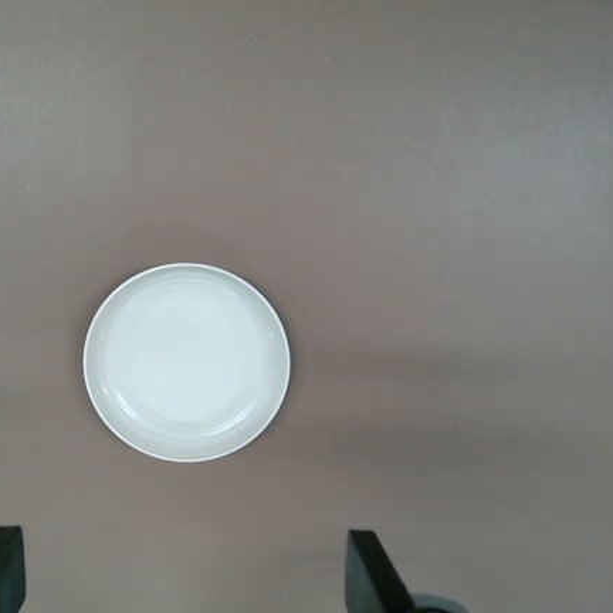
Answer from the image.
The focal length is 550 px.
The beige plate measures 20.0 cm across.
